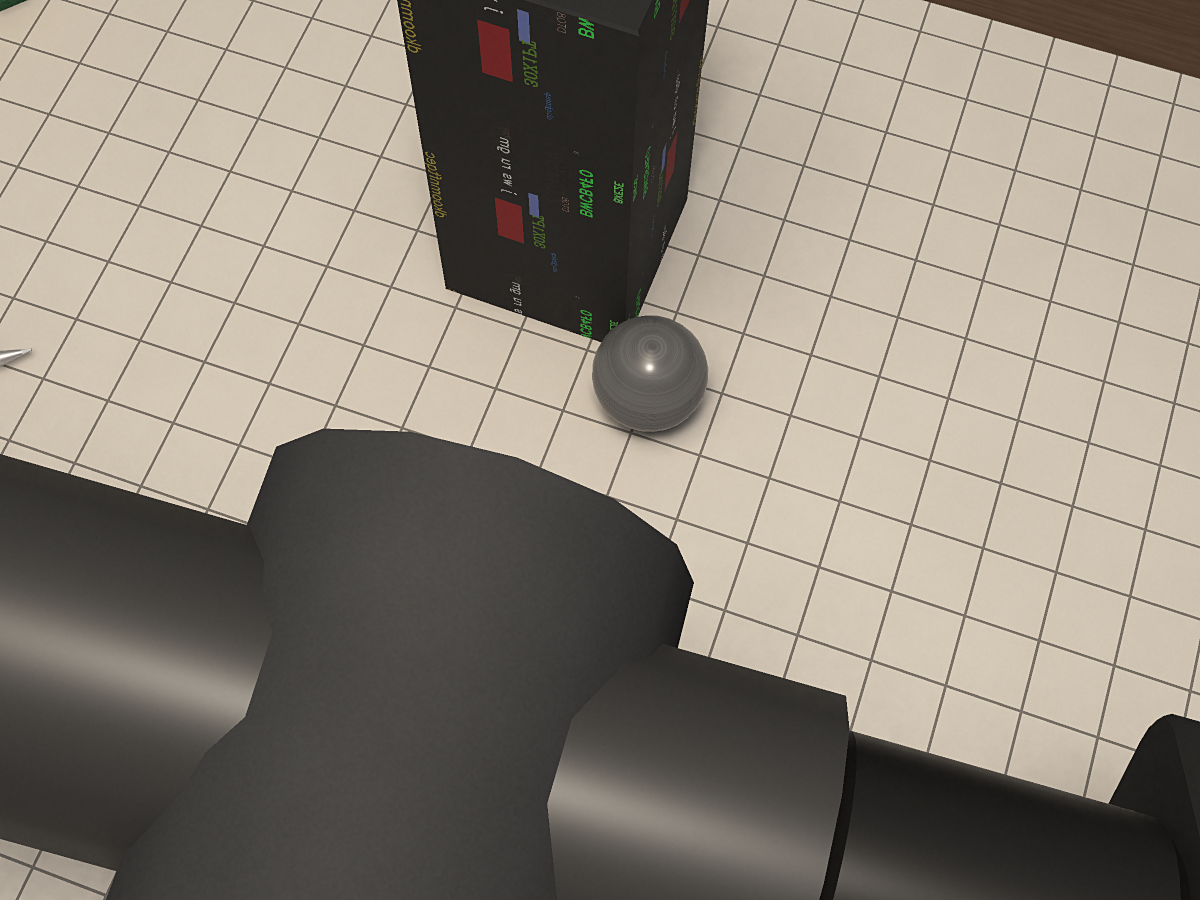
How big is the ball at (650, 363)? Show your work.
True size: about 3.9 cm
Opposite edges: (650, 315), (650, 431)
Apparent size = 431 - 315 = 116 px
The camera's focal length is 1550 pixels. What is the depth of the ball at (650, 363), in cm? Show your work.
Distance from the camera = focal length * true size / apparent size = 1550 * 3.9 / 116 = 52.1 cm
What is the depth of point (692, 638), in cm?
51.3
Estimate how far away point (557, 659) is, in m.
0.245
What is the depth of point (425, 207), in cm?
57.8
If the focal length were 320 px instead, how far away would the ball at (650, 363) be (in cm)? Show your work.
Distance from the camera = focal length * true size / apparent size = 320 * 3.9 / 116 = 10.8 cm
